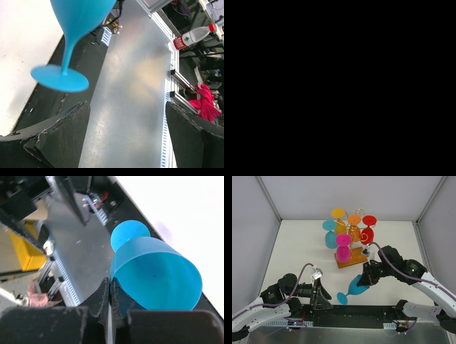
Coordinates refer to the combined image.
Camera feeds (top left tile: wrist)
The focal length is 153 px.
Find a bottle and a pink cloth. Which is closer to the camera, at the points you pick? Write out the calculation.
Bottle: pixel (192, 37), depth ≈ 74.6 cm
Pink cloth: pixel (206, 102), depth ≈ 84.1 cm
Compare the depths: 74.6 < 84.1
Closer to the camera: bottle
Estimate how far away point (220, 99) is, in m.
0.88
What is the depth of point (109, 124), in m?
0.42
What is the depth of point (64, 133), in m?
0.09
